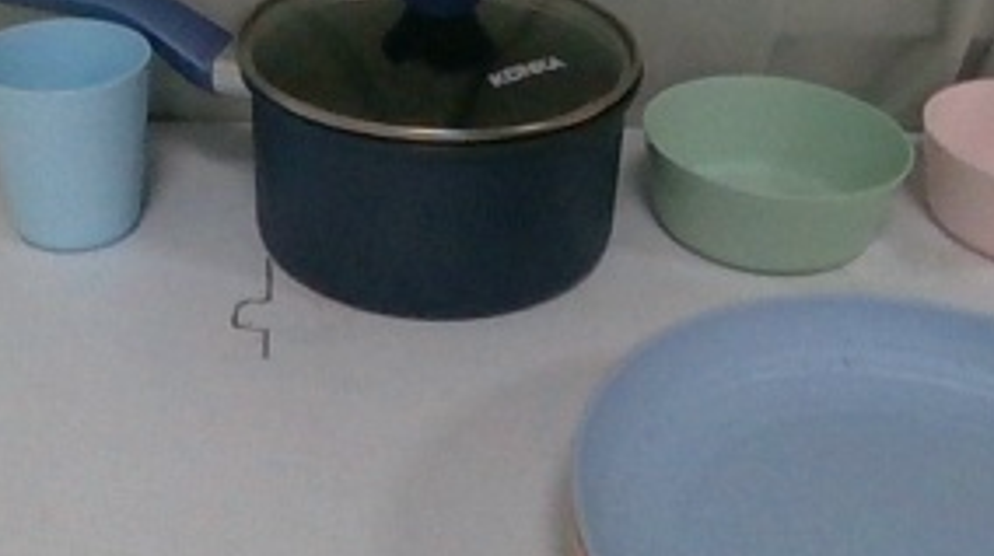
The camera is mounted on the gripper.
Is the green bowl at pixel [778, 145] neither left of the centre nor in the exact middle of the photo?
[A] yes
[B] no
=> A
If x were measured leftward from the right edge, which of the green bowl at pixel [778, 145] and the image centre would have the higher x, the centre or the object?
[A] the object
[B] the centre
=> B
